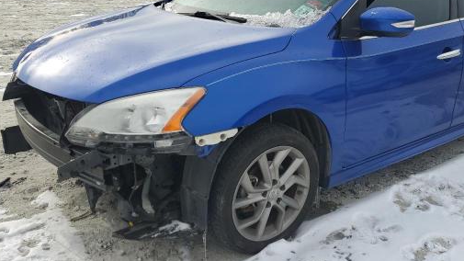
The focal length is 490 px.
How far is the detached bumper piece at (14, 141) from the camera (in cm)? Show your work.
Opposite edges: (10, 126), (17, 153)
True span ≈ 16.2 cm
Span in pixels = √((17 − 10)² + (153 − 126)²) = 28 px
Distance from the camera = focal length × true span ÷ span in pixels = 490 × 16.2 ÷ 28 = 283.5 cm
